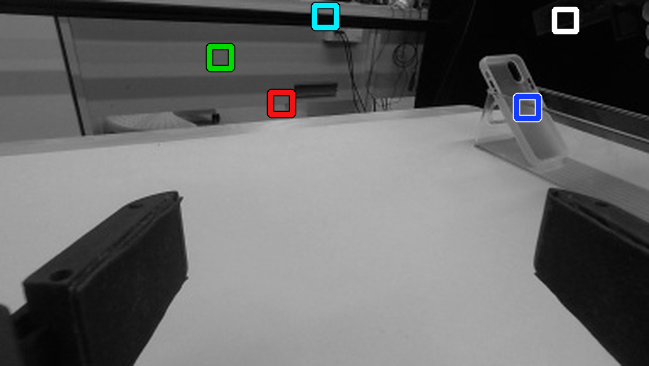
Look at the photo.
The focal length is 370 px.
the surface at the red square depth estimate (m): 1.617
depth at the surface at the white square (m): 0.337
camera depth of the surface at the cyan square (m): 1.185
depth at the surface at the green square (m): 1.386
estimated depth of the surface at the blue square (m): 0.428
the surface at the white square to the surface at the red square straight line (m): 1.359
